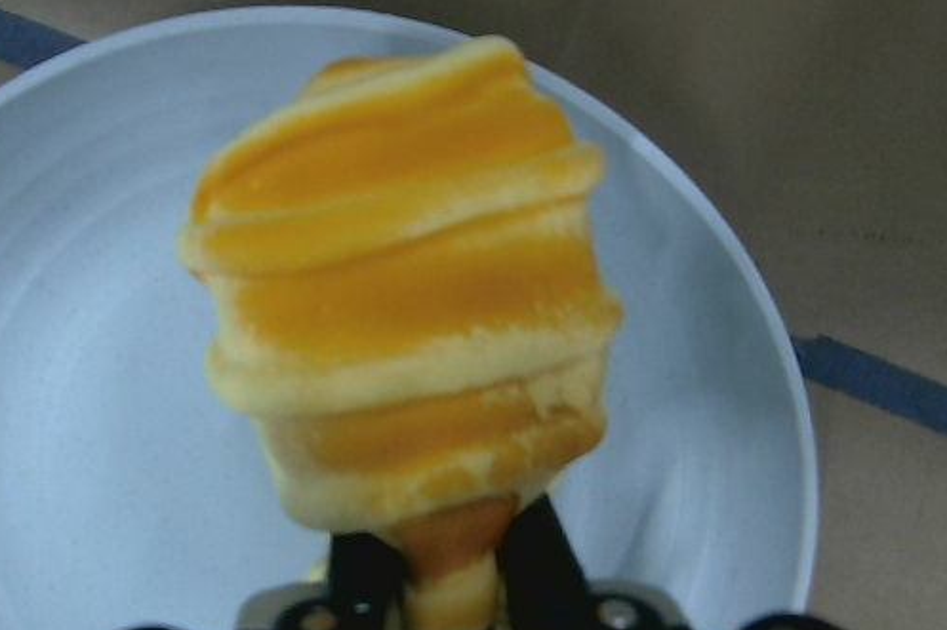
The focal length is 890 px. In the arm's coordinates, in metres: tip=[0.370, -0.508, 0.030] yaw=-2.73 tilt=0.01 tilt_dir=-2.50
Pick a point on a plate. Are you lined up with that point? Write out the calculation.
Plate: pixel (18, 480)
Where the gripper would land: (441, 545)
Gap right in the picture: about -0.088 m
Gap up in the picture: about 0.003 m
Picture right, in the arm's axes = (cos(yaw), sin(yaw)) = (cos(-2.73), sin(-2.73)) = (-0.916, -0.400)
Picture up, in the arm's axes = (-sin(yaw), cos(yaw)) = (0.400, -0.916)
Move = gap right * picture right + gap up * picture up = -0.088 * (-0.916, -0.400) + 0.003 * (0.400, -0.916) = (0.082, 0.032) m
Target = tip + move = (0.370, -0.508) + (0.082, 0.032) = (0.452, -0.476) m
Length of the move = sqrt(0.082^2 + 0.032^2) = 0.088 m
Lined up (within 0.02 m)? 0.088 >= 0.02, so no
